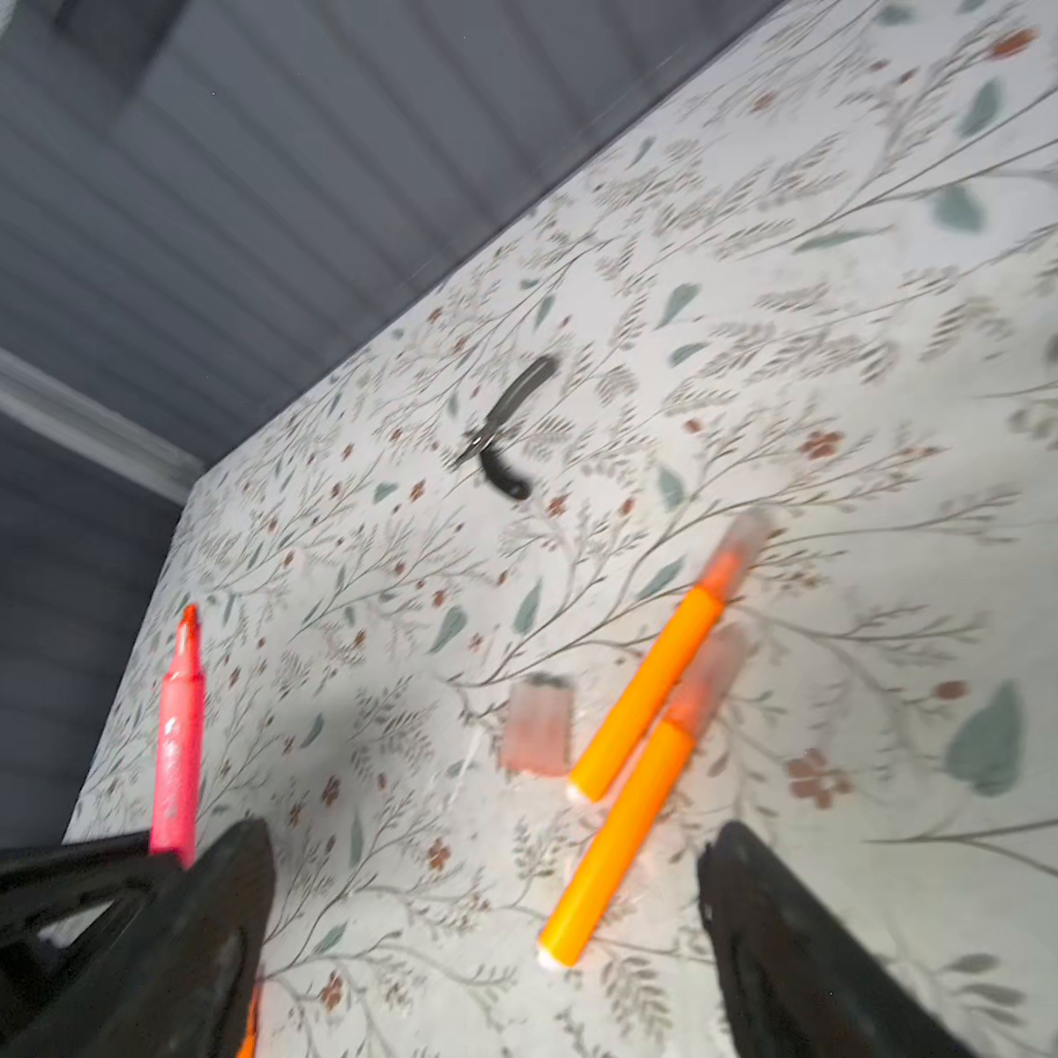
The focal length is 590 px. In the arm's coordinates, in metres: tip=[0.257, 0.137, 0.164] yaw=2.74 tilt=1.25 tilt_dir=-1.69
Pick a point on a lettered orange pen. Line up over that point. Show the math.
Lettered orange pen: at (699, 611)
Going straight down, the gripper lands at: (802, 935)
Gap right in the image ~ -0.003 m
Gap up in the image ~ 0.103 m
Image right, in the arm's axes = (cos(yaw), sin(yaw)) = (cos(2.74), sin(2.74)) = (-0.920, 0.391)
Image up, in the arm's axes = (-sin(yaw), cos(yaw)) = (-0.391, -0.920)
Move = gap right * image right + gap up * image up = -0.003 * (-0.920, 0.391) + 0.103 * (-0.391, -0.920) = (-0.038, -0.096) m
Goal = tip + move = (0.257, 0.137) + (-0.038, -0.096) = (0.219, 0.041) m
Distance to move = sqrt((-0.038)**2 + (-0.096)**2) = 0.103 m
Lined up to begin with (within 0.02 m)? 0.103 >= 0.02, so no
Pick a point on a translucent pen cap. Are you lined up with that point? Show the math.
Translucent pen cap: at (752, 526)
Going straight down, the gripper lands at: (802, 935)
Gap right in the image ~ 0.027 m, ignoring height (the point only appears left of the landing spot because of the viewpoint)
Gap up in the image ~ 0.131 m
Image right, in the arm's axes = (cos(yaw), sin(yaw)) = (cos(2.74), sin(2.74)) = (-0.920, 0.391)
Image up, in the arm's axes = (-sin(yaw), cos(yaw)) = (-0.391, -0.920)
Move = gap right * image right + gap up * image up = 0.027 * (-0.920, 0.391) + 0.131 * (-0.391, -0.920) = (-0.076, -0.110) m
Goal = tip + move = (0.257, 0.137) + (-0.076, -0.110) = (0.181, 0.027) m
Distance to move = sqrt((-0.076)**2 + (-0.110)**2) = 0.134 m
Lined up (within 0.02 m)? 0.134 >= 0.02, so no
